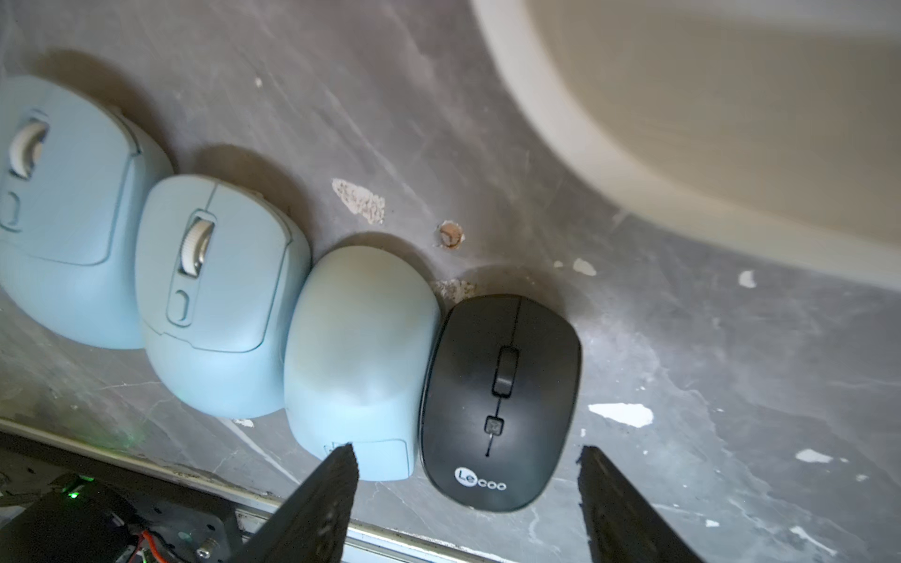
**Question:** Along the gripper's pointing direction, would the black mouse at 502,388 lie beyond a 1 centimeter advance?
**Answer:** yes

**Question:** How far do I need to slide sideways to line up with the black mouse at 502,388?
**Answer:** 0.6 inches right

